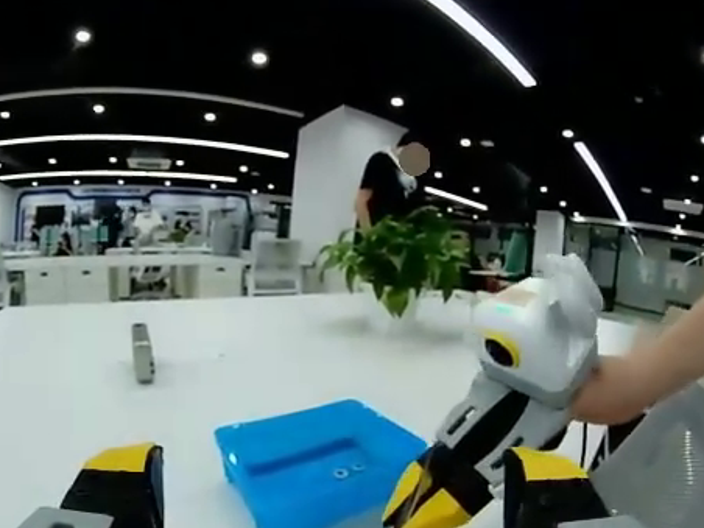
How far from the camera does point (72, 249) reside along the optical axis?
3.93 meters

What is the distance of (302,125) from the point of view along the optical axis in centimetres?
435.4

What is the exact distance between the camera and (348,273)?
0.86 metres

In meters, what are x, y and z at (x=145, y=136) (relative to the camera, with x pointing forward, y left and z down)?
(4.007, 3.083, -2.024)

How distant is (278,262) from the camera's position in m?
3.03

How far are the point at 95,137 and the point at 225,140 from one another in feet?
6.93

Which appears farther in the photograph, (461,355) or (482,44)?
(482,44)

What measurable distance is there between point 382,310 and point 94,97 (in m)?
4.19

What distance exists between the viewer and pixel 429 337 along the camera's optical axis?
837mm

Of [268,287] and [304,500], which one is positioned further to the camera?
[268,287]

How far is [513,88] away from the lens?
2.67 metres

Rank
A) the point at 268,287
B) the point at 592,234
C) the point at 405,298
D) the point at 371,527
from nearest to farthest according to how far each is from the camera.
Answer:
the point at 371,527 → the point at 405,298 → the point at 268,287 → the point at 592,234

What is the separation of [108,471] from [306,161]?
4194mm

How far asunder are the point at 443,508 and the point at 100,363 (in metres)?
0.58

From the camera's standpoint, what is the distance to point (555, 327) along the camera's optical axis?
151 mm

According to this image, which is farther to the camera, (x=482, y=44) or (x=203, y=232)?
(x=203, y=232)

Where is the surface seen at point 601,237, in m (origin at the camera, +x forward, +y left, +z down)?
(4.514, -4.358, -0.569)

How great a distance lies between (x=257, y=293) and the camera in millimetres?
2913

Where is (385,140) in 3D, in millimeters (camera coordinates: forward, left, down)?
(3706, -404, -1466)

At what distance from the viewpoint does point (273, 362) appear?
0.58 m

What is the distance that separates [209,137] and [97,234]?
2.42 metres

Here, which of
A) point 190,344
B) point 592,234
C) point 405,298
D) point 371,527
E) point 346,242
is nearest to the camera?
point 371,527

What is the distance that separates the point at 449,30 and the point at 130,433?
2.94m
